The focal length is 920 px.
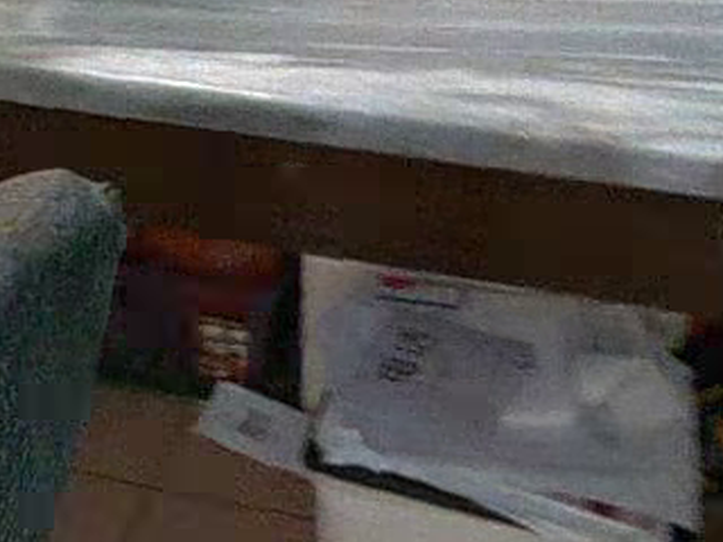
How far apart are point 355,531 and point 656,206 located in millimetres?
589

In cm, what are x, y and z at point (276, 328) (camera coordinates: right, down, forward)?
(-9.5, 6.1, 103.5)

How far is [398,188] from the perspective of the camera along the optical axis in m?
0.33

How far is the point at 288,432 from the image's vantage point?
1035 millimetres

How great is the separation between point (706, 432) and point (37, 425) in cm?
88.8

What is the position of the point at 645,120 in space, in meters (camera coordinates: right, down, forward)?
(0.091, -0.048, 0.292)

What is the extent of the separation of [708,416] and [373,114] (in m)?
0.69

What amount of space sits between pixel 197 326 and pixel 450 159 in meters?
0.78

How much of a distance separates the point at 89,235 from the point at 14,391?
0.02 meters

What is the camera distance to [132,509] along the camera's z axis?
984 millimetres

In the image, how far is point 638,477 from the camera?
28.88 inches

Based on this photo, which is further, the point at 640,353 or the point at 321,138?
the point at 640,353

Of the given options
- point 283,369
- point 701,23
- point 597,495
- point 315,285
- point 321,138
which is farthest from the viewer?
point 283,369

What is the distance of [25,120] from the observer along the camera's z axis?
0.33m

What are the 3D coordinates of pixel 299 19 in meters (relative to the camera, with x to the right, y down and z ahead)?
(-0.024, -0.096, 0.342)

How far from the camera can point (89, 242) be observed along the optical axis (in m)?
0.09

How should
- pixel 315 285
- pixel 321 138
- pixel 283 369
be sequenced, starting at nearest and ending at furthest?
pixel 321 138 < pixel 315 285 < pixel 283 369

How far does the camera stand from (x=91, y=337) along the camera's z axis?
91 millimetres

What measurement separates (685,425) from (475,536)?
0.19 m

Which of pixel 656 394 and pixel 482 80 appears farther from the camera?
pixel 656 394

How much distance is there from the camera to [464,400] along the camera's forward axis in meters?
0.78

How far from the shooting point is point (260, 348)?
1040mm

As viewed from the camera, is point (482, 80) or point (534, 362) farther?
point (534, 362)
